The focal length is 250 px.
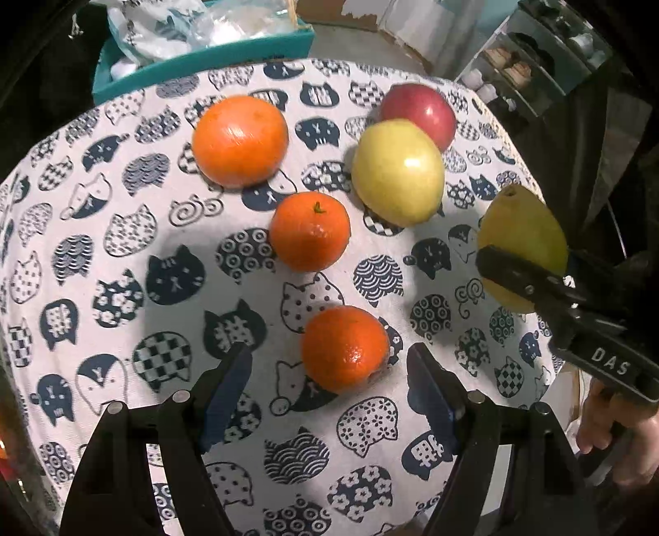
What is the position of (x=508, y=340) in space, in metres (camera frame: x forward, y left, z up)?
(0.187, -0.169, -0.058)

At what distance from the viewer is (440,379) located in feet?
0.26

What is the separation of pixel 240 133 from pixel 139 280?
4.25 inches

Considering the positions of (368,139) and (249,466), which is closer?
(249,466)

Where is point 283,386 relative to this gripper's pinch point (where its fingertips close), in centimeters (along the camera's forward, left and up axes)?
(0.9, 2.6, -3.0)

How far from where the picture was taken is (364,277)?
17.6 cm

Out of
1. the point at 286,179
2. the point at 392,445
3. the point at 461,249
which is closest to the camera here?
the point at 392,445

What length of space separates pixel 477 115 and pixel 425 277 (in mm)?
276

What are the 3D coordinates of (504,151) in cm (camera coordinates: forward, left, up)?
(25.3, -24.4, 17.5)

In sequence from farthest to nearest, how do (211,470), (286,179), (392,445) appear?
(286,179), (392,445), (211,470)

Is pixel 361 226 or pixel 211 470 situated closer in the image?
pixel 211 470

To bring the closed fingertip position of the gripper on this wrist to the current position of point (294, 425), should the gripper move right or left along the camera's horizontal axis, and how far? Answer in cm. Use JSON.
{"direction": "left", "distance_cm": 2.0}

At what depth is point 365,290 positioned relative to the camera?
17.3 cm

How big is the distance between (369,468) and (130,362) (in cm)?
16.1

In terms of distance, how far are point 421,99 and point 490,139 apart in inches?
7.32

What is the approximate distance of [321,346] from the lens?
11.8 cm

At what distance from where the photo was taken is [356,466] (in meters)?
0.12

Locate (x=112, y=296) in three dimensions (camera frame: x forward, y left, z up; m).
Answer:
(0.117, 0.136, -0.011)

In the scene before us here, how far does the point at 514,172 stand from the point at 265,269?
32.4 centimetres

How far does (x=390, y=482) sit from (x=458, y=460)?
0.11 meters

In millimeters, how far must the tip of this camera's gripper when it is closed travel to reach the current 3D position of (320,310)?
34

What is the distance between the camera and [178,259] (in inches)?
5.52

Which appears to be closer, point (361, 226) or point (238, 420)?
point (238, 420)

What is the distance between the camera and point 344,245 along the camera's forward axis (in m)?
0.14

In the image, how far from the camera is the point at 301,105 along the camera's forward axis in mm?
187

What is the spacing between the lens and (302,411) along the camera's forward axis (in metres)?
0.14

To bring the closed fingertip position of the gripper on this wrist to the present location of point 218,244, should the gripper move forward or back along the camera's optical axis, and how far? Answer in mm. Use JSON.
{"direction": "forward", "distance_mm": 21}
